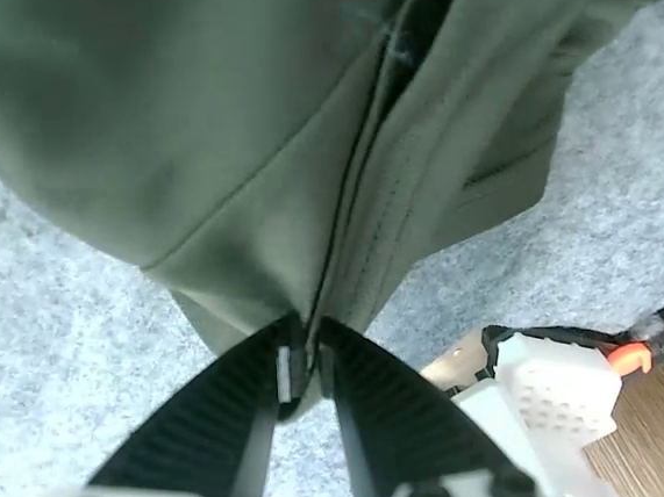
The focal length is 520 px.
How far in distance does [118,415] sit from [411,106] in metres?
0.16

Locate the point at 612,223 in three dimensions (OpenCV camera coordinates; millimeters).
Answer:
(101, -9, 188)

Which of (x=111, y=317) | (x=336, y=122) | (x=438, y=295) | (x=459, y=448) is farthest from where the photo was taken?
(x=438, y=295)

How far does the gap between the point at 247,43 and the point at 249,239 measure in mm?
51

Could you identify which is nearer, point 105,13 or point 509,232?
point 105,13

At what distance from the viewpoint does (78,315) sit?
6.59 inches

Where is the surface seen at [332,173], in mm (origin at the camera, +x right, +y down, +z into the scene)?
(0, -20, 137)

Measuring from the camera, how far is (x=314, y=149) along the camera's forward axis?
0.13m

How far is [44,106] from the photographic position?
11.9 cm

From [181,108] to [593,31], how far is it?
0.10 metres

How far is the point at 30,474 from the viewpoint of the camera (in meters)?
0.21

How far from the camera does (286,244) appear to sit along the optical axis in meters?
0.14

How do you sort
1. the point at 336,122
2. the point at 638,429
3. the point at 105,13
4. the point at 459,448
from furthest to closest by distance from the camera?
the point at 638,429 > the point at 336,122 > the point at 105,13 > the point at 459,448

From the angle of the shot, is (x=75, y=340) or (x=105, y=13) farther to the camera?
(x=75, y=340)

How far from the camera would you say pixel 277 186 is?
0.451ft

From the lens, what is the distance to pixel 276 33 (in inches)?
4.66

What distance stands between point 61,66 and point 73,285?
0.229ft

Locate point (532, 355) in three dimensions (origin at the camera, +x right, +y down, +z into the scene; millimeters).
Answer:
(78, 42, 205)

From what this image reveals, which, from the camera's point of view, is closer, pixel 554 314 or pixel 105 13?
pixel 105 13

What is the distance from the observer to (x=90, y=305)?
0.17 m

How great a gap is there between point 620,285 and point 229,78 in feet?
0.57

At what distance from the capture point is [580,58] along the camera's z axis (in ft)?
0.44

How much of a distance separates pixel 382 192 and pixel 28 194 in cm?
8.9
